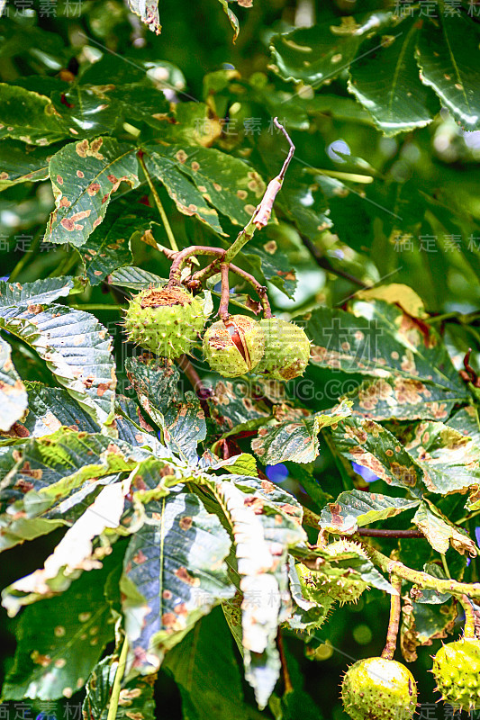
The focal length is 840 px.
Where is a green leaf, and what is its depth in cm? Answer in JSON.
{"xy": [261, 569], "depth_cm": 42.5}
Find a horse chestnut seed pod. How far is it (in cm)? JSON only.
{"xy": [165, 320], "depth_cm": 54.7}
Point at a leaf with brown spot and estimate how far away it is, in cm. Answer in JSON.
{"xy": [172, 576], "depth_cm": 43.2}
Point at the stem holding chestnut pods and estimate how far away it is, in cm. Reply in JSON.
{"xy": [234, 247], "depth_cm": 55.0}
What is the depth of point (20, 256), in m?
0.747
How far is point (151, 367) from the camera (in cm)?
59.8
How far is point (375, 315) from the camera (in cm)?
75.4
